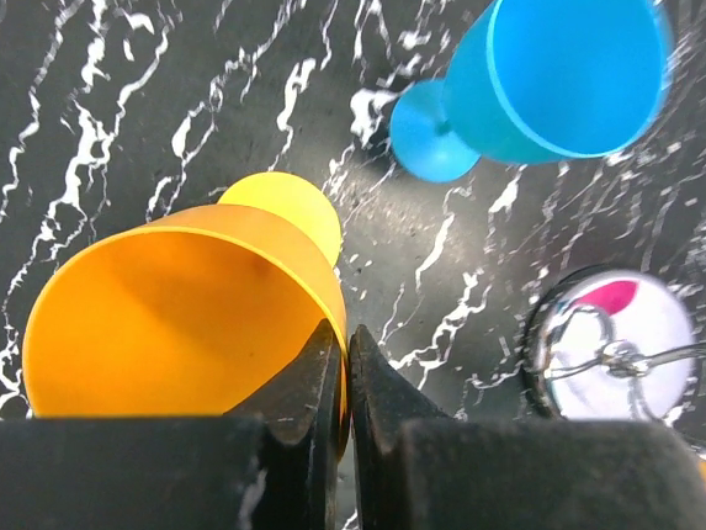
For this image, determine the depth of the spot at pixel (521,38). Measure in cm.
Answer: 25.1 centimeters
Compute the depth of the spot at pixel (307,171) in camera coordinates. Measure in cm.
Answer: 34.4 centimeters
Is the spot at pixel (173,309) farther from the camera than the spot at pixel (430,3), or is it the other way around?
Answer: the spot at pixel (430,3)
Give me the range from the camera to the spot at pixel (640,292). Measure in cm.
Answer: 38.0 centimeters
